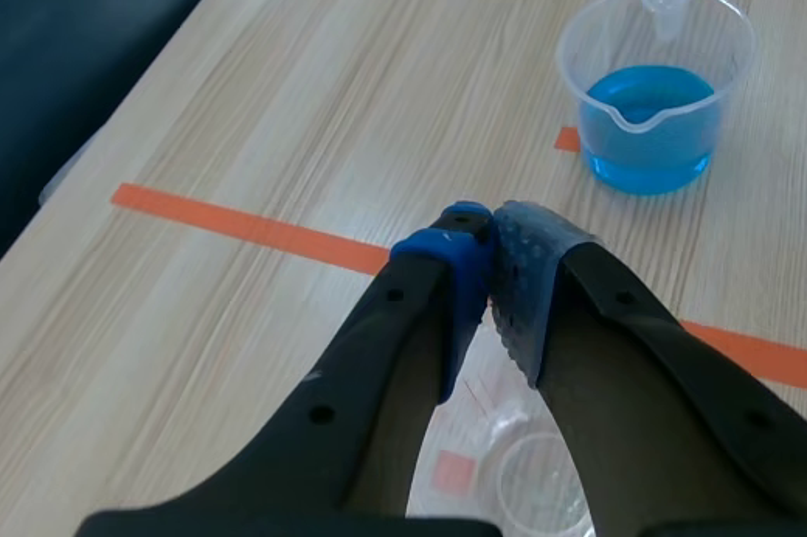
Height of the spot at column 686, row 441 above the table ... 0.24 m
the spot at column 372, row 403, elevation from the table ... 0.25 m
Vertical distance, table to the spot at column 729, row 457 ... 0.24 m
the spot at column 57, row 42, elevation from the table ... 0.03 m
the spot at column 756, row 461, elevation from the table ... 0.24 m
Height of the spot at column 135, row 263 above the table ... 0.00 m
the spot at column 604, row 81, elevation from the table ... 0.04 m
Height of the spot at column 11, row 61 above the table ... 0.04 m
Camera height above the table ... 0.31 m
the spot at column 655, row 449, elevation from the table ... 0.23 m
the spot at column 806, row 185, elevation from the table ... 0.00 m
